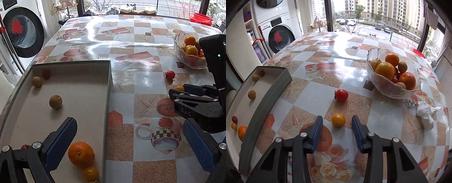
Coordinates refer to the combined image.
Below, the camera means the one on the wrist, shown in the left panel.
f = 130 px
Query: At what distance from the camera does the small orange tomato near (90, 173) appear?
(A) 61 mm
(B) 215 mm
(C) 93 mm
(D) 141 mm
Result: D
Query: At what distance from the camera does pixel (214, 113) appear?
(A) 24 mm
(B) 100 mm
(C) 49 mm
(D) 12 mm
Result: B
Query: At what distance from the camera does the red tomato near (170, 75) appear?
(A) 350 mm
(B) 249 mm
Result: B
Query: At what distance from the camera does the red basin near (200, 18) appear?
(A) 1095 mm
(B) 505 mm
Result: A
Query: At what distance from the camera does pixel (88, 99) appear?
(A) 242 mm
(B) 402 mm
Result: A
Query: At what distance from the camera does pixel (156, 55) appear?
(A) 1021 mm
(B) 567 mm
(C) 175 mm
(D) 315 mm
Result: D
